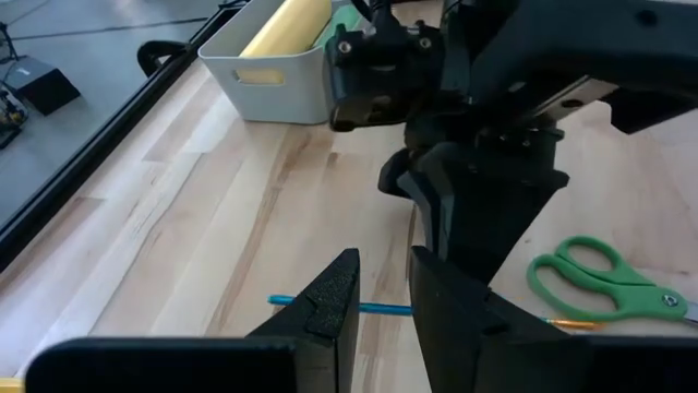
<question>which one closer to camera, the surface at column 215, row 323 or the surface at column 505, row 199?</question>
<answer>surface at column 505, row 199</answer>
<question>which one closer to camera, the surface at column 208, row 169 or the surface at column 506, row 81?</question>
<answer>surface at column 506, row 81</answer>
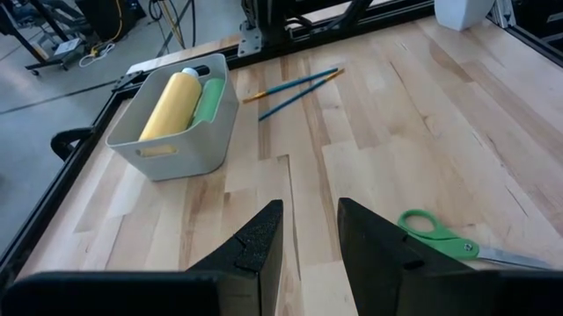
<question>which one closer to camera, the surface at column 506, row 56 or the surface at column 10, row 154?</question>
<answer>surface at column 506, row 56</answer>
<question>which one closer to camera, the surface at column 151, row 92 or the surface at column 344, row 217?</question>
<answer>surface at column 344, row 217</answer>
